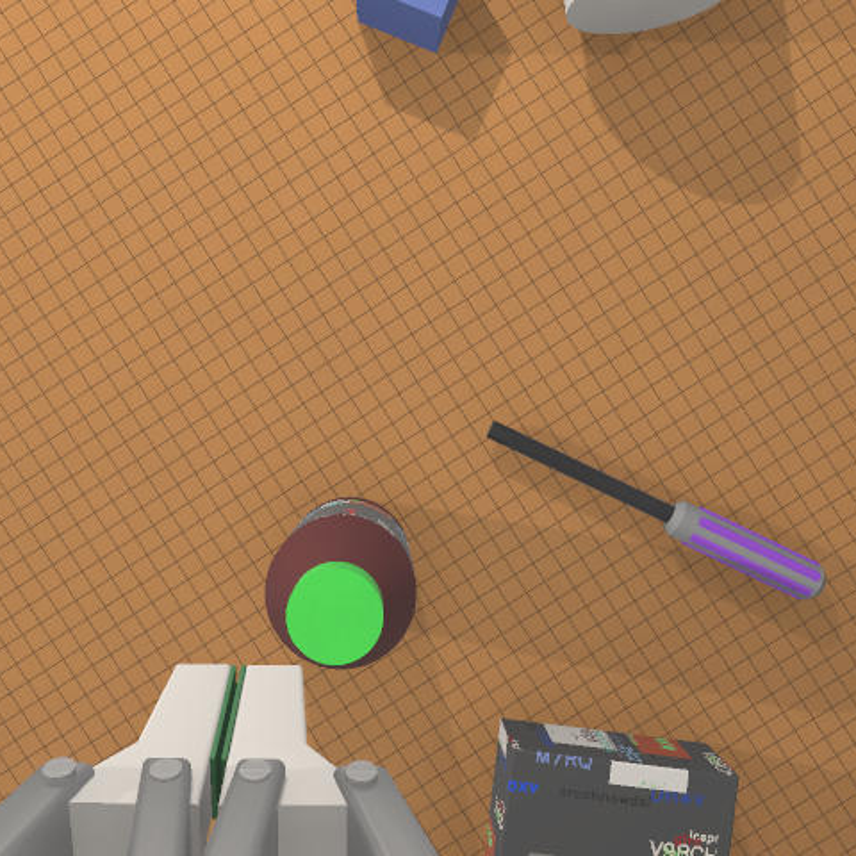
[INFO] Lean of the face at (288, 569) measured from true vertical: 28 degrees
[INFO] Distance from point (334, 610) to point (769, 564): 206 mm
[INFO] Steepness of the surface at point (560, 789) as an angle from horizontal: 0 degrees
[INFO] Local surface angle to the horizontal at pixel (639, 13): 90 degrees
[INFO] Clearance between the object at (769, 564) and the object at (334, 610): 53 mm
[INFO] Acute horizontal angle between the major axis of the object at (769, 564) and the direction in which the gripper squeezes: 25 degrees
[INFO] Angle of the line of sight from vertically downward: 3 degrees
